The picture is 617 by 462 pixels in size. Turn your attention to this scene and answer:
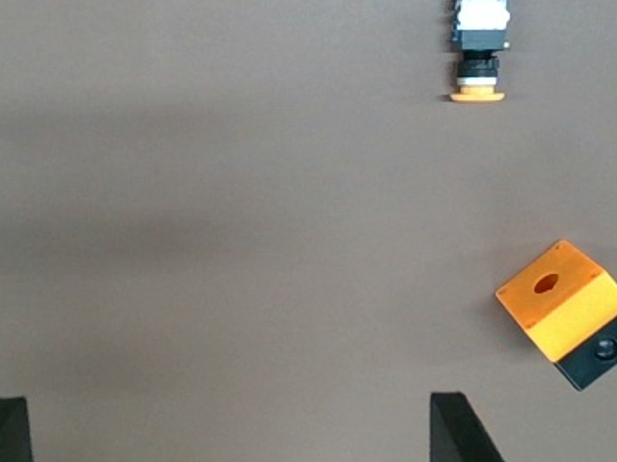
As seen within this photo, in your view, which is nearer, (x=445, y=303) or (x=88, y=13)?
(x=88, y=13)

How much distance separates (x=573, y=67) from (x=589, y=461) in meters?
0.34

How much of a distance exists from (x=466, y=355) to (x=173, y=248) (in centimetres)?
25.9

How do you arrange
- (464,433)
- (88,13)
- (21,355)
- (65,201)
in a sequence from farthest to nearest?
(21,355) > (65,201) > (88,13) > (464,433)

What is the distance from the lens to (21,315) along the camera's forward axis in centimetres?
55.9

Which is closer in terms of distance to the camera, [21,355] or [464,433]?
[464,433]

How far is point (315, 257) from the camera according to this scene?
55.6cm

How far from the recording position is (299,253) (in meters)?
0.55

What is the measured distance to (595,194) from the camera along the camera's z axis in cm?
54.9

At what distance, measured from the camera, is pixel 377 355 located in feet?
1.92

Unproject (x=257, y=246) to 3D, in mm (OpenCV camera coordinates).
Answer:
(-42, 12, 550)

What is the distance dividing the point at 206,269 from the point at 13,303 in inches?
6.40

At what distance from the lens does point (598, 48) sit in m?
0.51

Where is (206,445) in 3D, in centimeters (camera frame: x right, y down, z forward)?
(-8.9, 18.3, 60.3)

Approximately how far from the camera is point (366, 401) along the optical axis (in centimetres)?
59.7

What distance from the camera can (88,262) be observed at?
548mm

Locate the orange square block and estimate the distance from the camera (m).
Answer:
(565,299), 0.504 m
